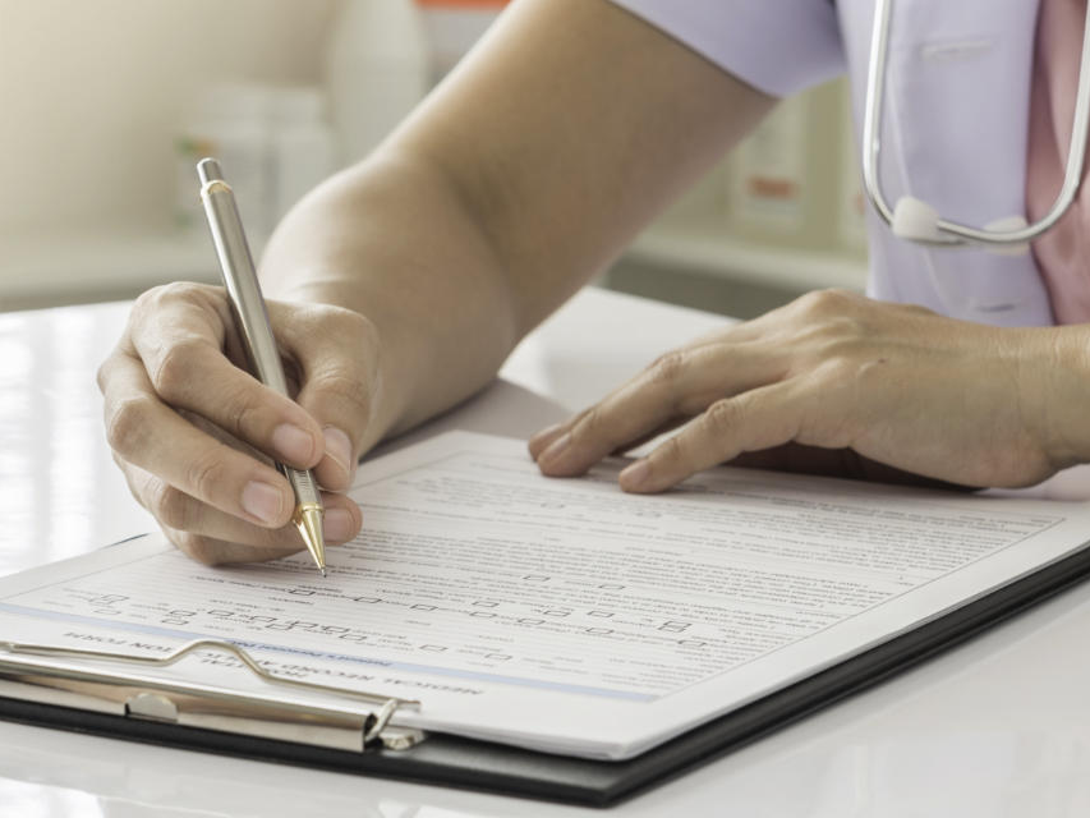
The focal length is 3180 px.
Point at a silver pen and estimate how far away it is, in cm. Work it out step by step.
Pixel: (258, 332)
Edges: (203, 160), (322, 573)
Span in the image = √((322 - 203)² + (573 - 160)²) = 430 px
Physical span ≈ 12.5 cm
Distance from the camera = focal length · physical span / span in the image = 3180 · 12.5 / 430 = 92.4 cm
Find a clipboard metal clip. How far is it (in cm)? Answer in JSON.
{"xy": [192, 698], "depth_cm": 79.7}
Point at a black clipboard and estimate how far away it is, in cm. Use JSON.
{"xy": [635, 770], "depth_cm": 77.6}
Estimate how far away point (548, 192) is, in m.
1.160
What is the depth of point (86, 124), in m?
2.074
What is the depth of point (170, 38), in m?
2.092
